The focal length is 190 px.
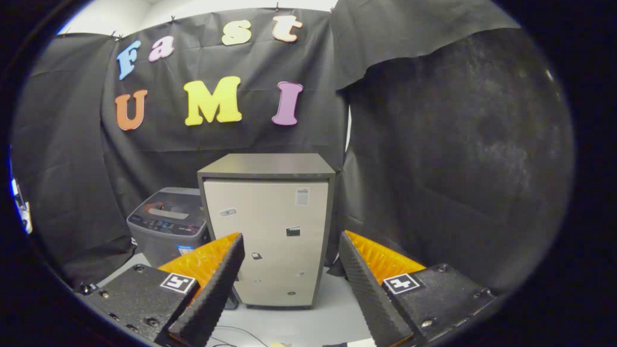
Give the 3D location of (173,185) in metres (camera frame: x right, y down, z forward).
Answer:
(-0.478, 0.057, 0.554)

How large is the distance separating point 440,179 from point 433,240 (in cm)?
16.6

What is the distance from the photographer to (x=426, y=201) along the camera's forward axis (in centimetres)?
37.7

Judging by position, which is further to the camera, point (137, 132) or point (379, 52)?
point (137, 132)

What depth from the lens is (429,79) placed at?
307 mm

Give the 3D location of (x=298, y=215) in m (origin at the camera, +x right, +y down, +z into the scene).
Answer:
(-0.018, 0.086, 0.334)

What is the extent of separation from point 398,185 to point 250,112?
481mm

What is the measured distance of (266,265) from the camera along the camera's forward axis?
355mm

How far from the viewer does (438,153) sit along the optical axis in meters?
0.34

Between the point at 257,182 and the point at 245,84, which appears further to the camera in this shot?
the point at 245,84

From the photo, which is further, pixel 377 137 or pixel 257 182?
pixel 377 137

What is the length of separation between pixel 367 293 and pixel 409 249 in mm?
436

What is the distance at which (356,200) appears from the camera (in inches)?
24.07

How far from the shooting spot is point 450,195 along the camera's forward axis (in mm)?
316

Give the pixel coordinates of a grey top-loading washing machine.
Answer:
[170,222]

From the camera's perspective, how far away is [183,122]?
1.635ft

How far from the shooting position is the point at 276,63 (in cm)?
48.1

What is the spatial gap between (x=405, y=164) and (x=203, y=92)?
625 mm
